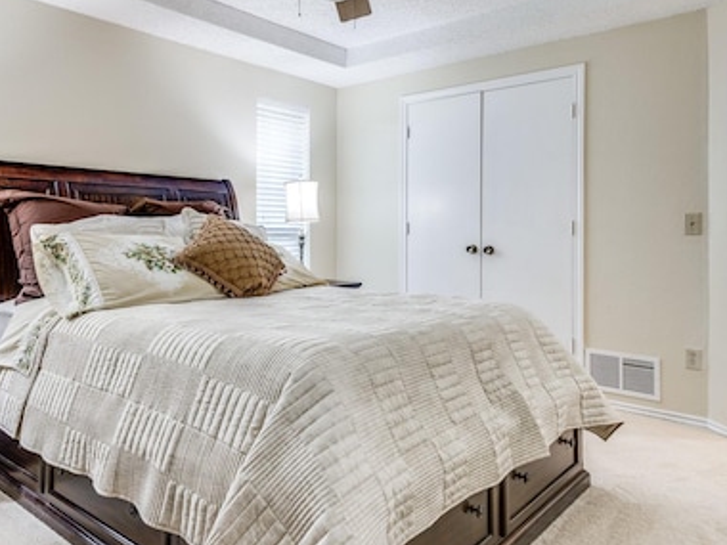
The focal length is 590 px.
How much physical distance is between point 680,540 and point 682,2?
2.80 meters

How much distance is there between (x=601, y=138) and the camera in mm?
3899

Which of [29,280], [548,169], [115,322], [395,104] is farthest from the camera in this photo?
[395,104]

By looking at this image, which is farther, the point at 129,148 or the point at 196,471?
the point at 129,148

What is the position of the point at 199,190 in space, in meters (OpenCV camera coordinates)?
(-1.13, -0.57, 3.93)

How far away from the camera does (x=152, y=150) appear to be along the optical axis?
3721 mm

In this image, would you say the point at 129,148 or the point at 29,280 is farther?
the point at 129,148

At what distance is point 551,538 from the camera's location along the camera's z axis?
226 cm

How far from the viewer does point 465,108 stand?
444cm

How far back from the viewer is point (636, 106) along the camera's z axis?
3.77 metres

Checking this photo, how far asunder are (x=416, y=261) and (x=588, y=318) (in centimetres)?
136

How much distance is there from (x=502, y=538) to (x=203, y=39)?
3.35 metres

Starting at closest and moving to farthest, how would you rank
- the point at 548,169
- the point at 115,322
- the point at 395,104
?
the point at 115,322
the point at 548,169
the point at 395,104

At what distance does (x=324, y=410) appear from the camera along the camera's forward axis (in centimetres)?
144

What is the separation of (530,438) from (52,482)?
174 centimetres

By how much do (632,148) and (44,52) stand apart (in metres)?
3.58

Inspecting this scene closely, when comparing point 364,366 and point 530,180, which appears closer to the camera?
point 364,366

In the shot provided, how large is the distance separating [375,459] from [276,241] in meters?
3.45

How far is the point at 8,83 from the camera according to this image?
2.98 meters

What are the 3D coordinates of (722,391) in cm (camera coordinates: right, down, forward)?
(198, 65, 351)

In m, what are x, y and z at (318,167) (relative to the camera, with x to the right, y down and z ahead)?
(-0.40, -0.93, 5.06)

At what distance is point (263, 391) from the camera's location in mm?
1500

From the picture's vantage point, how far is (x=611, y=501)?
258 cm
